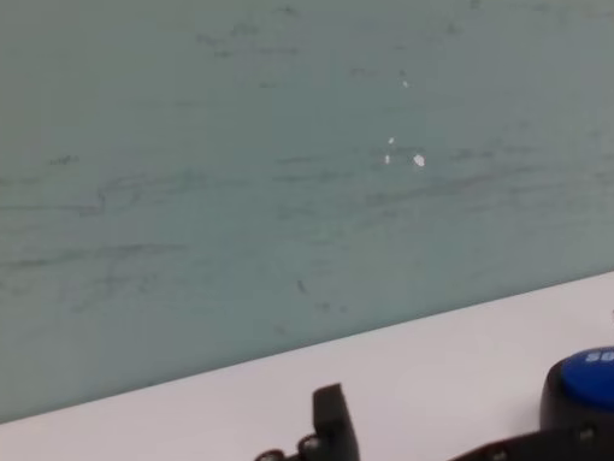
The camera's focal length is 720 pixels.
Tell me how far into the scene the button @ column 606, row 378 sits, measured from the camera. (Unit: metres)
The range from the camera to the button @ column 606, row 378 is 0.346 m.
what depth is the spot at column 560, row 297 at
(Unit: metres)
As far as I can tell, the spot at column 560, row 297 is 0.572 m from the camera.
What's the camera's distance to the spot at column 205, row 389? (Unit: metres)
Seen from the camera, the spot at column 205, row 389 lies at a depth of 0.489 m.
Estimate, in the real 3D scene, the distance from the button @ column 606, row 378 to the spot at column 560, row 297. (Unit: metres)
The distance of the button @ column 606, row 378 from the spot at column 560, row 297 is about 0.234 m.
